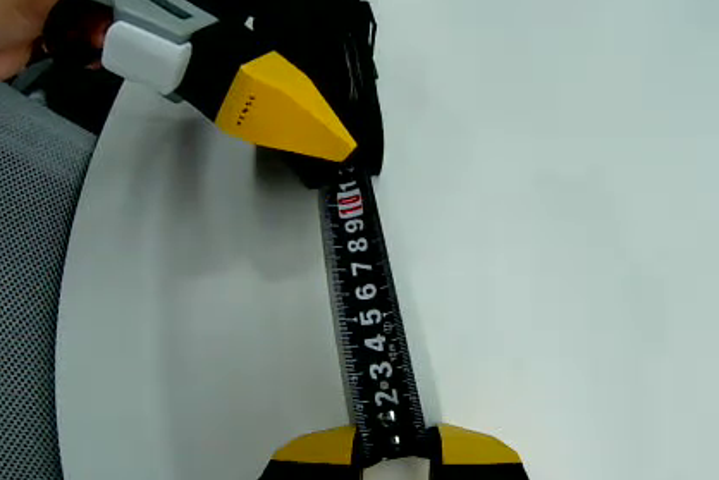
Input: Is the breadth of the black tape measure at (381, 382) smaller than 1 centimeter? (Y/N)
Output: N
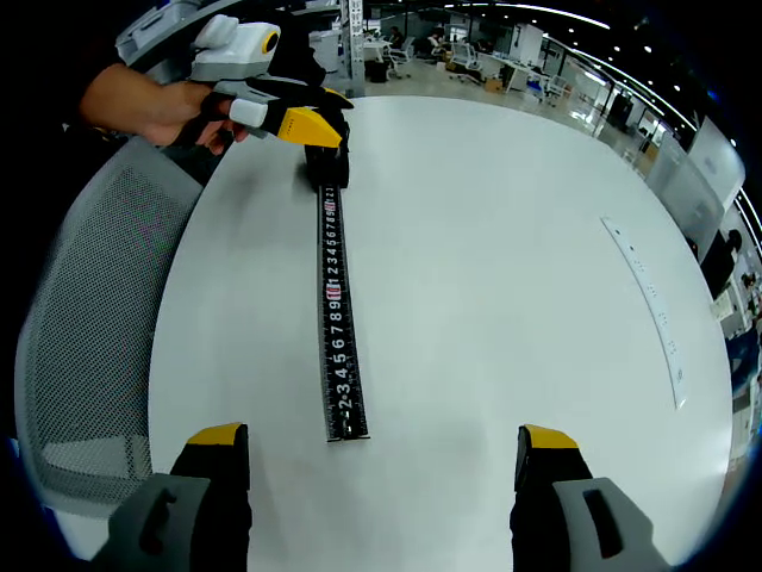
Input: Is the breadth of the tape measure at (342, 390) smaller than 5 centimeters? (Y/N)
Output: Y
